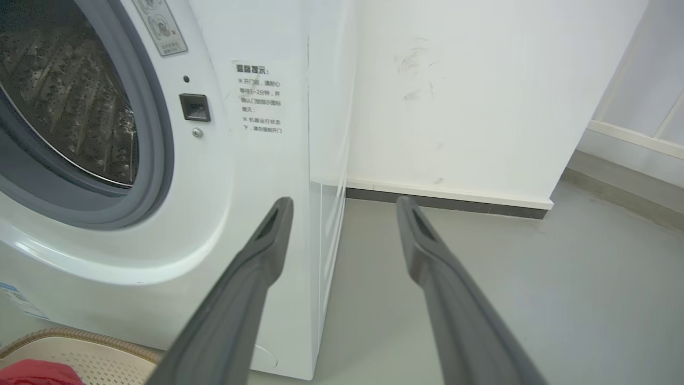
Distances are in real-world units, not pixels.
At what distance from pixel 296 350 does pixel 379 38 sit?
2.402 ft

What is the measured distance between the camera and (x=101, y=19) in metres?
0.189

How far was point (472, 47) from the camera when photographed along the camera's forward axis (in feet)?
2.204

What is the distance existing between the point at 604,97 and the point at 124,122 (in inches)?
68.83

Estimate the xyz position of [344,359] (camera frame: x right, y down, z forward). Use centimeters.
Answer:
(0.8, 32.7, 50.5)

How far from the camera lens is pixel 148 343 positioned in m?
0.453

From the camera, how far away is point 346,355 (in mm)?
510

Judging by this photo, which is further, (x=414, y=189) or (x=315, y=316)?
(x=414, y=189)

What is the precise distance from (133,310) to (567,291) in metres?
0.941

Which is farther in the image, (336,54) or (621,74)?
(621,74)

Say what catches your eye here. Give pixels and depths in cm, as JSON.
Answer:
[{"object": "dark skirting", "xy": [456, 205], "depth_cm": 91.6}]

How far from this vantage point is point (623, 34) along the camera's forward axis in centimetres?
59.6

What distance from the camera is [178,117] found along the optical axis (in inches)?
8.99

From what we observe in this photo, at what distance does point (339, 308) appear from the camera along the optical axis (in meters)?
0.599

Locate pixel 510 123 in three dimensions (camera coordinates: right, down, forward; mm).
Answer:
(489, -192, 753)

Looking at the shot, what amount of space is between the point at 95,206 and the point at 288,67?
1.106 feet

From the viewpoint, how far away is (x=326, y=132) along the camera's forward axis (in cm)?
28.6

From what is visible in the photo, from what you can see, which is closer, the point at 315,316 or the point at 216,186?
the point at 216,186
